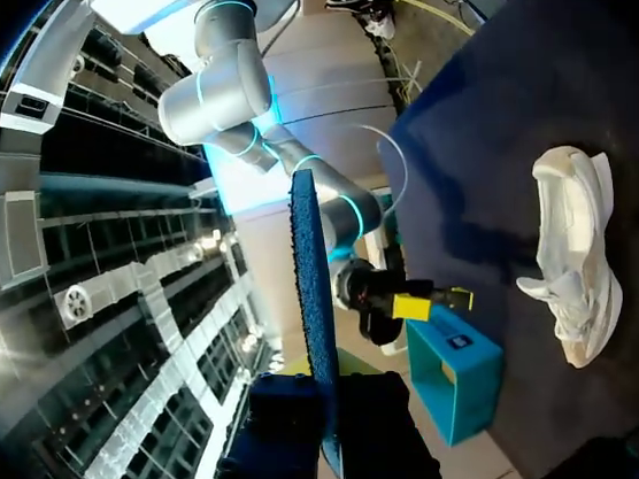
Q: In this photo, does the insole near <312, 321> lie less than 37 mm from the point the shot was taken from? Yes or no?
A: no
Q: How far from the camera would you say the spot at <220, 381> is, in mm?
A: 4815 mm
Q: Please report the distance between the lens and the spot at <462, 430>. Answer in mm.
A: 399 mm
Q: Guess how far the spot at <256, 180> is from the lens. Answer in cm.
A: 186.5 cm
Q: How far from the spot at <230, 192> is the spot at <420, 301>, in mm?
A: 1871 mm
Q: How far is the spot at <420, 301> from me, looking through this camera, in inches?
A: 8.9 in
